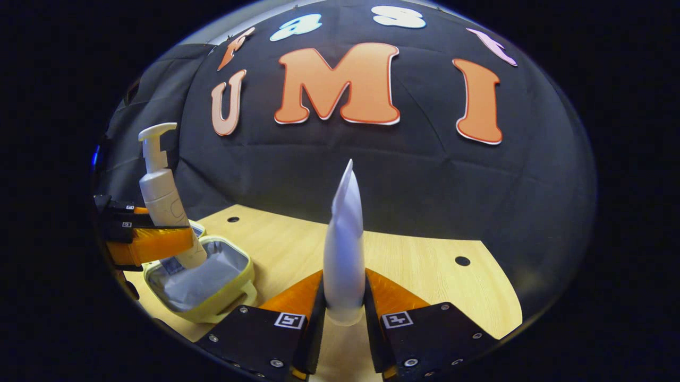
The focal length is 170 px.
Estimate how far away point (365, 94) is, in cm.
35.3
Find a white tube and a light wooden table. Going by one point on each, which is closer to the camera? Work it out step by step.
White tube: at (345, 249), depth ≈ 9.5 cm
Light wooden table: at (425, 265), depth ≈ 39.3 cm
Depths: 9.5 < 39.3
Closer to the camera: white tube
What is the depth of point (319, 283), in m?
0.115
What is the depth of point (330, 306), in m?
0.096
